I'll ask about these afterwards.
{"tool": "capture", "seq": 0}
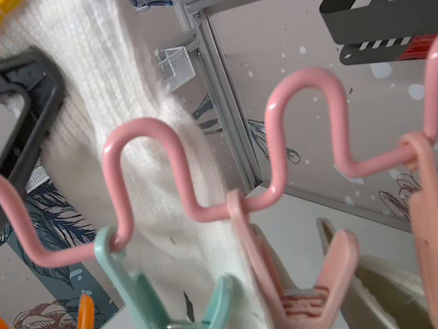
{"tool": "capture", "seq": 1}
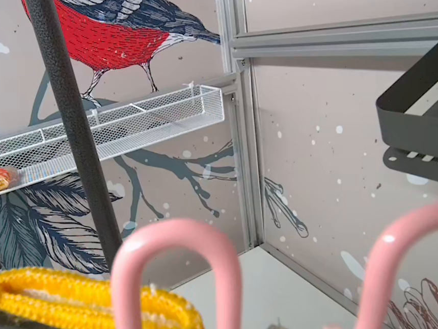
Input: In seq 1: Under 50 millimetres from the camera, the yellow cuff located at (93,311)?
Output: No.
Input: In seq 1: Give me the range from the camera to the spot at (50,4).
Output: 213 millimetres.
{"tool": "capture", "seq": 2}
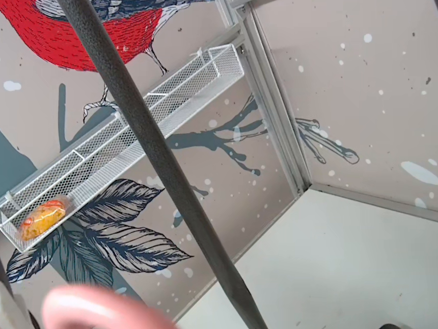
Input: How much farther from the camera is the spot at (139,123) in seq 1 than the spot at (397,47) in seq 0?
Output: 247 millimetres.
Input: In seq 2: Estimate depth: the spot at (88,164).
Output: 537 millimetres.
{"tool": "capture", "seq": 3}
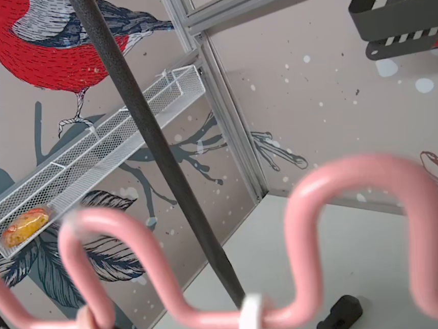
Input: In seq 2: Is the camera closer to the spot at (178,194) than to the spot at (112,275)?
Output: Yes.
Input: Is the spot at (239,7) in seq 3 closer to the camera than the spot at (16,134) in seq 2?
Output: No.
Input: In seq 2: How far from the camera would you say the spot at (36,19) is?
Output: 535 millimetres.
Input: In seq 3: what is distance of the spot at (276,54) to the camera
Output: 714 millimetres.
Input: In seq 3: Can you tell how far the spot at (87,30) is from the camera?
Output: 258 millimetres.
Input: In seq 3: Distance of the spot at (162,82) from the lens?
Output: 706 millimetres.
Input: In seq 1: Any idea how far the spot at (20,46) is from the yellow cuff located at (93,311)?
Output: 573 millimetres.
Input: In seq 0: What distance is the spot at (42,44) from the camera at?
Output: 116 millimetres.
